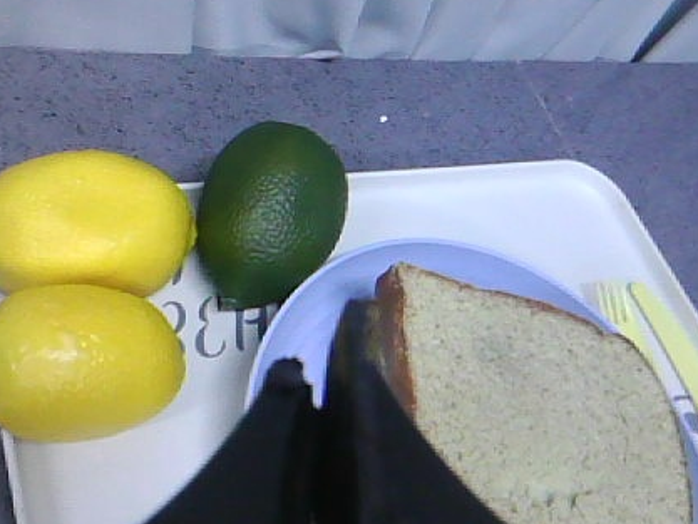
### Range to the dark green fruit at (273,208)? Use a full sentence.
The dark green fruit at (273,208) appears at a camera distance of 33.6 cm.

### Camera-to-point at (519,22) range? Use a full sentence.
In this image, the depth of the point at (519,22) is roughly 52.8 cm.

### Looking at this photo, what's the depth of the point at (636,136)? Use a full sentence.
Relative to the camera, the point at (636,136) sits at a depth of 57.9 cm.

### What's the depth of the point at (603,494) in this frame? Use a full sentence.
From the viewpoint of this photo, the point at (603,494) is 32.9 cm away.

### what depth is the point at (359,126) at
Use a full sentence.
By my estimate, the point at (359,126) is 47.3 cm from the camera.

